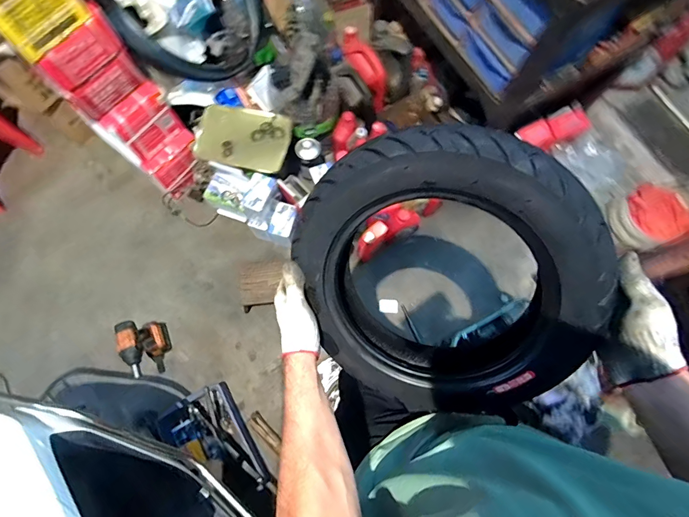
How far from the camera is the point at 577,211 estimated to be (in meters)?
0.370

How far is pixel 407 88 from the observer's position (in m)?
1.658

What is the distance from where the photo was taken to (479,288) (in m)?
1.538

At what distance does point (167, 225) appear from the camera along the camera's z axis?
5.076ft

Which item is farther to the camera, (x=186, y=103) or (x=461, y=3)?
(x=186, y=103)

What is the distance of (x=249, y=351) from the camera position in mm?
1453

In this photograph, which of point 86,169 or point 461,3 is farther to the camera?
point 86,169

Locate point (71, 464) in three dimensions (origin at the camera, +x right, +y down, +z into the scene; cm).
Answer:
(-49.3, 37.2, 67.4)

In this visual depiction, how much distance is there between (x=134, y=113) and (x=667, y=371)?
145.4cm

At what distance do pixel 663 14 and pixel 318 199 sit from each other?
1.435 meters

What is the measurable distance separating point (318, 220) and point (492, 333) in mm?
1063

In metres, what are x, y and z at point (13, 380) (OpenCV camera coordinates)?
(-1.224, 0.451, 1.382)

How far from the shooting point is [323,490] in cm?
37.5

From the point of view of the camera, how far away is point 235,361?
1420 mm

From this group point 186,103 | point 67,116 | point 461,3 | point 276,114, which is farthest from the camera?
point 67,116

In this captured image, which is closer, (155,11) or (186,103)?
(155,11)

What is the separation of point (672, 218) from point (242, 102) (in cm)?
165.4

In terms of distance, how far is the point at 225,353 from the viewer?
141.3 centimetres

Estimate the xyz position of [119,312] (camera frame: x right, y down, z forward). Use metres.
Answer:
(-0.868, 0.207, 1.438)

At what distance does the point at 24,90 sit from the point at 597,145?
245.3cm

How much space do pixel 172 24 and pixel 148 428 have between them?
1.418 meters

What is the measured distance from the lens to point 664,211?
1.317m

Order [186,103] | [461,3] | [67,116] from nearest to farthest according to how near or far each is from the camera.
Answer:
[461,3] → [186,103] → [67,116]
